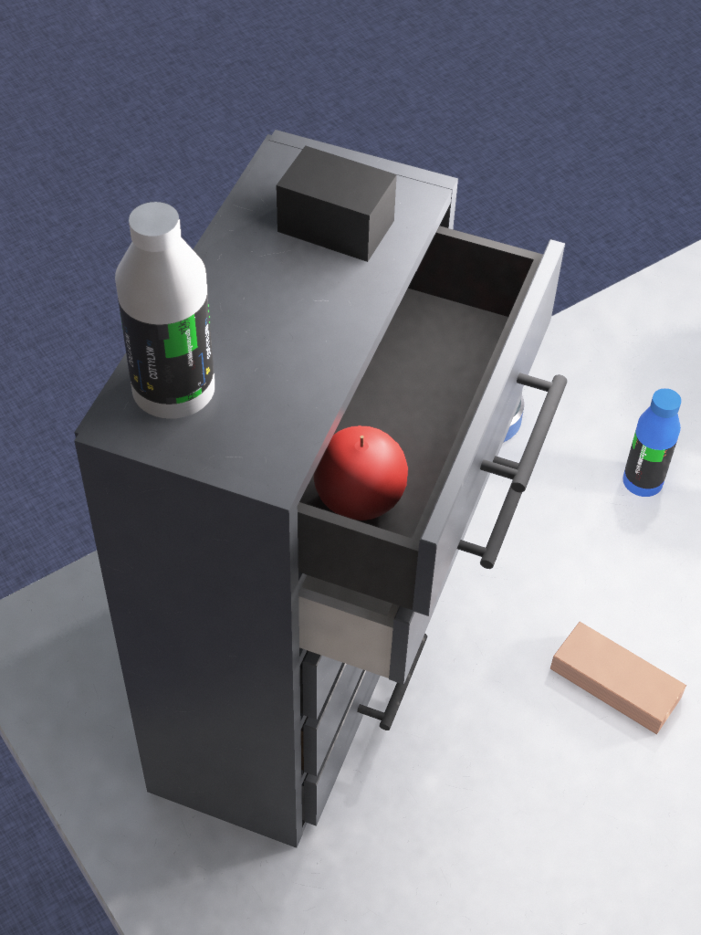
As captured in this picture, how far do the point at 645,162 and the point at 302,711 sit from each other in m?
2.424

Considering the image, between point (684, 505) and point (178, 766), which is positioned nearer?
point (178, 766)

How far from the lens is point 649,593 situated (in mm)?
1539

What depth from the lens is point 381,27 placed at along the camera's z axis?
11.885ft

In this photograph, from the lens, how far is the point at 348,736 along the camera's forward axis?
1.375m

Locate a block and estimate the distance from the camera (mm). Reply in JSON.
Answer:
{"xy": [336, 203], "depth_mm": 1047}

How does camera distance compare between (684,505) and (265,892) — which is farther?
(684,505)

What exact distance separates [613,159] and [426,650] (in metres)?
2.115

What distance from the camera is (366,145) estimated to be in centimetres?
334.7

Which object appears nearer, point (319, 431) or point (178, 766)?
point (319, 431)

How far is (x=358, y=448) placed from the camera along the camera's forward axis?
40.06 inches

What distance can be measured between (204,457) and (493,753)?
0.591 meters

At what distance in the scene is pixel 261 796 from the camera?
129.8 centimetres

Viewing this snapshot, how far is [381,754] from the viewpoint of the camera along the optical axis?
55.84 inches

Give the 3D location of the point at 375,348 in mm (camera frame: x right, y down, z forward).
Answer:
(18, -85, 1038)

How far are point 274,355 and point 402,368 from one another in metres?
0.161

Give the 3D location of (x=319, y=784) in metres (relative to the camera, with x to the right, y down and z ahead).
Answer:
(-0.027, 0.284, 1.303)

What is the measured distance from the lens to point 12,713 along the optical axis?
1438 mm
